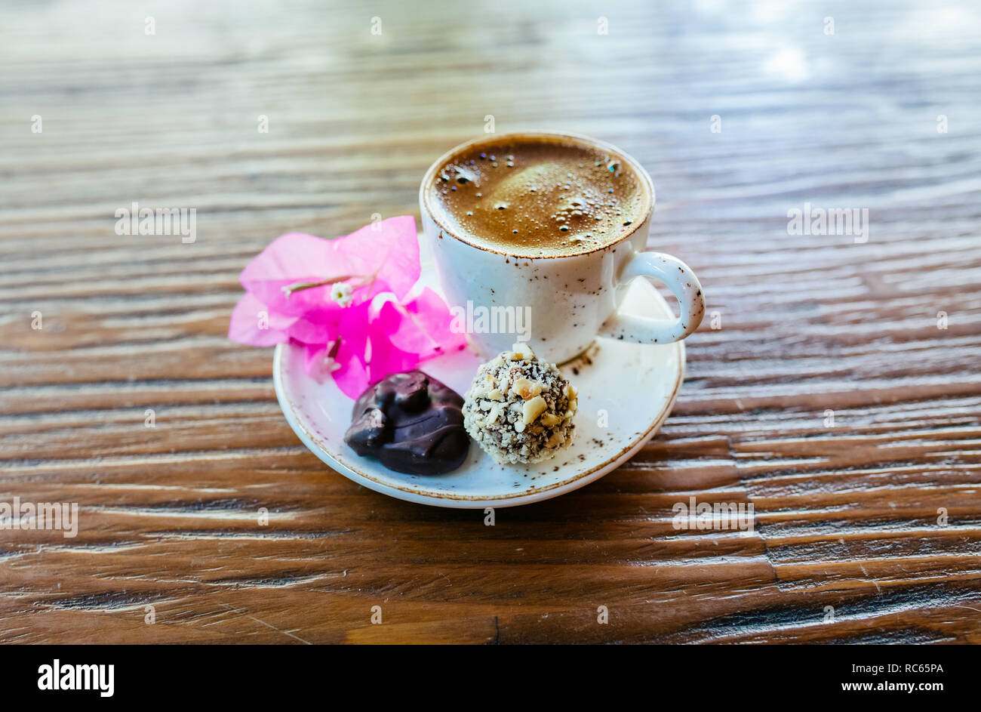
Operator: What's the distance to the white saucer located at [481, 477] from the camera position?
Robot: 27.2 centimetres
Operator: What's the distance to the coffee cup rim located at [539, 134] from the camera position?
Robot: 33.1 centimetres
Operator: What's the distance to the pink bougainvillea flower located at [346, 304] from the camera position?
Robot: 30.4 centimetres
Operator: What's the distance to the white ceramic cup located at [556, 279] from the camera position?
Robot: 28.2 centimetres
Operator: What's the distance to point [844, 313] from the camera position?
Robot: 33.5 centimetres
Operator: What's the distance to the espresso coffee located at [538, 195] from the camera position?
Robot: 30.9 centimetres
